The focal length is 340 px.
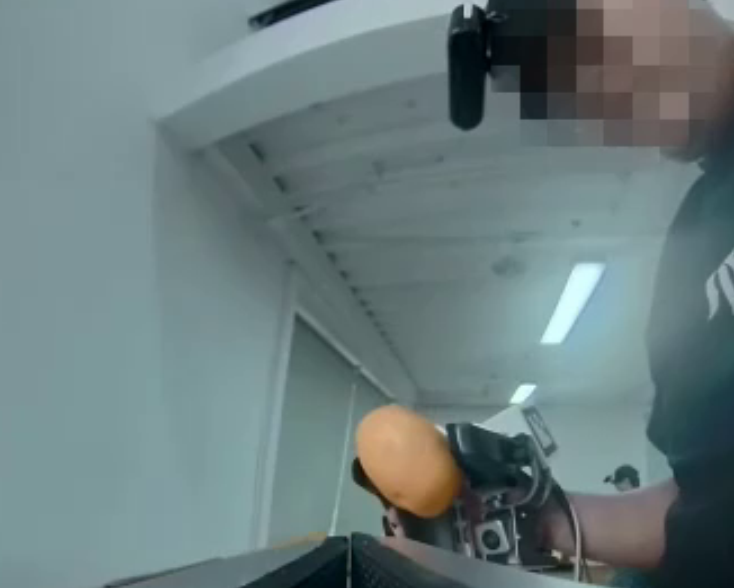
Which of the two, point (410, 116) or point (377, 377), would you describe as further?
point (377, 377)

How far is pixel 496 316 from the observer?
8.610ft

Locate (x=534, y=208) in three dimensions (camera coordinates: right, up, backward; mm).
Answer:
(868, 464, -1731)

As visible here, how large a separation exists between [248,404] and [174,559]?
2.397 feet

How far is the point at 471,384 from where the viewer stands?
3.813 m

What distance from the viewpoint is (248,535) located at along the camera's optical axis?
4.131ft

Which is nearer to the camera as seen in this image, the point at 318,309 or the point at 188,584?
the point at 188,584

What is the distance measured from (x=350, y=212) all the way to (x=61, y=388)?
154.6 centimetres

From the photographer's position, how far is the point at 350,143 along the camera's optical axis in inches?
58.15

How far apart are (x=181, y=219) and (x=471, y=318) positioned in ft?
7.188

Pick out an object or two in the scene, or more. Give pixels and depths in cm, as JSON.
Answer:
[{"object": "bun", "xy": [401, 460], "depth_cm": 20.7}]

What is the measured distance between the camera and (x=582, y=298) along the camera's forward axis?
1.791 m

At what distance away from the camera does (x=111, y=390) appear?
0.816 m

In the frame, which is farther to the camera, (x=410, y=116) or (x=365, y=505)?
(x=365, y=505)

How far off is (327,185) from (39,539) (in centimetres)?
178.5

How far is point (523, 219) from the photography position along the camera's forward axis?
1807 millimetres

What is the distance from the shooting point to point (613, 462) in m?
3.328

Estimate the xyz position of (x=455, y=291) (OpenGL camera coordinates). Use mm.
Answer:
(627, 25, -2414)
